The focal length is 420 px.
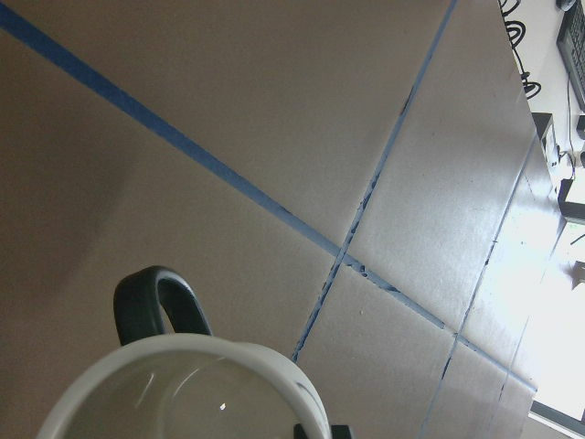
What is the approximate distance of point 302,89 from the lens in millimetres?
341

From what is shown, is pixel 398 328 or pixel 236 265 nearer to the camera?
pixel 236 265

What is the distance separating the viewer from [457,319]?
0.676m

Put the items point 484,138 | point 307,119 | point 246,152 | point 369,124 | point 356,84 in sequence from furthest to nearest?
point 484,138, point 369,124, point 356,84, point 307,119, point 246,152

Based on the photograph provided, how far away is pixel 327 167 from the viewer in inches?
15.05

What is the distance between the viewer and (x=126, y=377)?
14.7 cm

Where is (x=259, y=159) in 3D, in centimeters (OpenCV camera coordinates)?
(-2.6, -4.7, 32.6)

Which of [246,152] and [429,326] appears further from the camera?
[429,326]

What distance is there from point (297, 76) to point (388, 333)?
339 mm

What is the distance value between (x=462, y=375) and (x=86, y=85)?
2.453ft

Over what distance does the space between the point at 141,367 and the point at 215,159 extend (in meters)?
0.179

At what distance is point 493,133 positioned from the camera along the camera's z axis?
2.033 feet

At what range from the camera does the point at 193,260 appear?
0.304 meters

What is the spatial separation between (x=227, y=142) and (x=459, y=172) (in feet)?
1.253

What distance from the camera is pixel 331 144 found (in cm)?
38.0

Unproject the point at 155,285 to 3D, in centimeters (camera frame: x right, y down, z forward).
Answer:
(-4.9, 2.3, 15.2)

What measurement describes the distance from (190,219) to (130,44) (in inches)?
4.51

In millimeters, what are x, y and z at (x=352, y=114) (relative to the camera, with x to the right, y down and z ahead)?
(55, -98, 391)

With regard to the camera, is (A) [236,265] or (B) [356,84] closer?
(A) [236,265]

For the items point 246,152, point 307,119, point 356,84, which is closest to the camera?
point 246,152

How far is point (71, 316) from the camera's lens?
0.824 ft

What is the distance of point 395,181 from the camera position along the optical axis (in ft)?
1.528

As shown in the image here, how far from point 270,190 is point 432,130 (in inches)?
10.02
